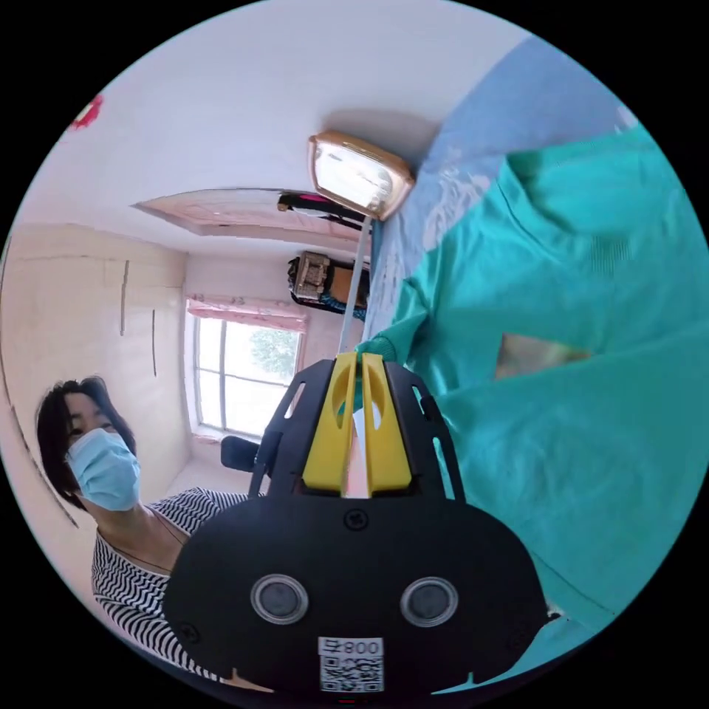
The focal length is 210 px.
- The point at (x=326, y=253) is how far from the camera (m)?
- 2.8 m.
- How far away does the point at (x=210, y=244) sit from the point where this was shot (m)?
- 2.6 m.
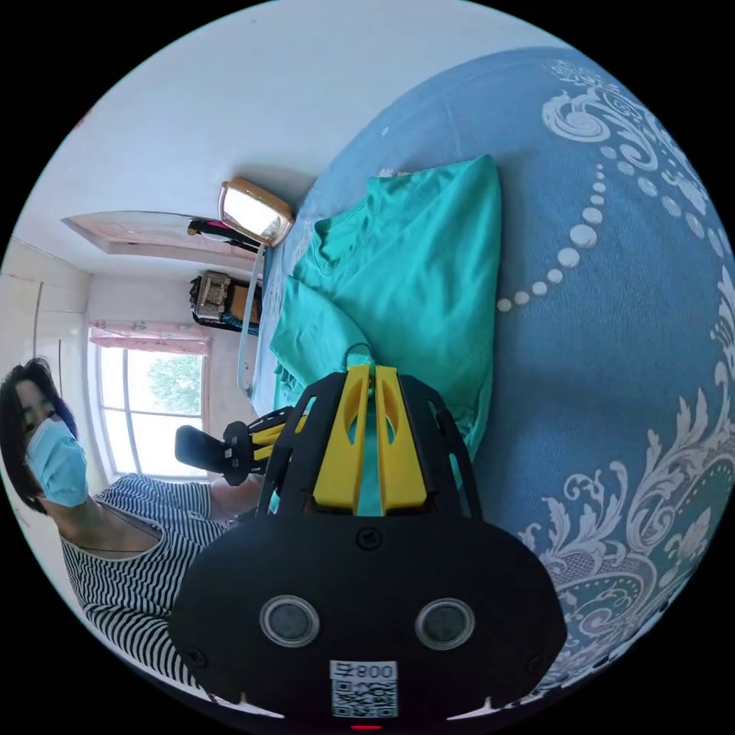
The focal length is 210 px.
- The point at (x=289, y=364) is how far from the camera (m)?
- 0.6 m.
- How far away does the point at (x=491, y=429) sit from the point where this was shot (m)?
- 0.2 m.
